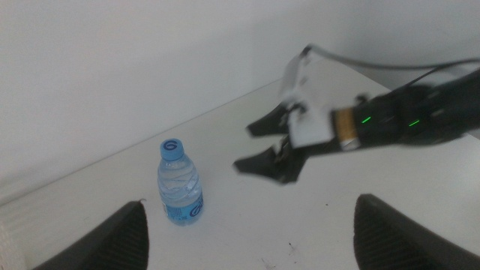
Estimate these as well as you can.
3 centimetres of clearance, enough for the bottle? (Y/N)
N.

For this image, determine the depth of the bottle.
49.4 centimetres.

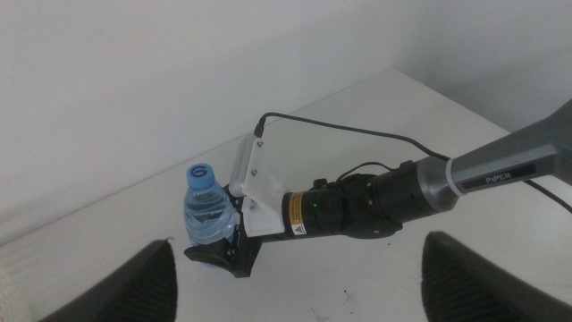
For this image, determine the depth of the bottle.
46.8 centimetres.

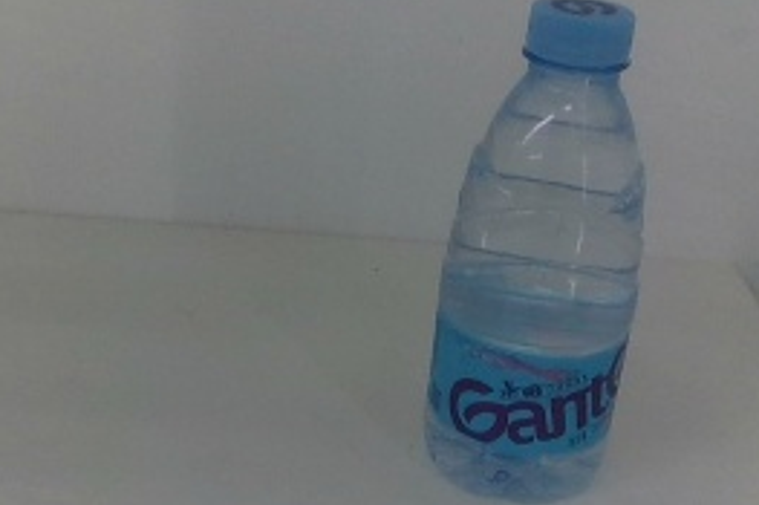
For this image, determine the depth of the bottle near (538, 278).
40.6 centimetres.

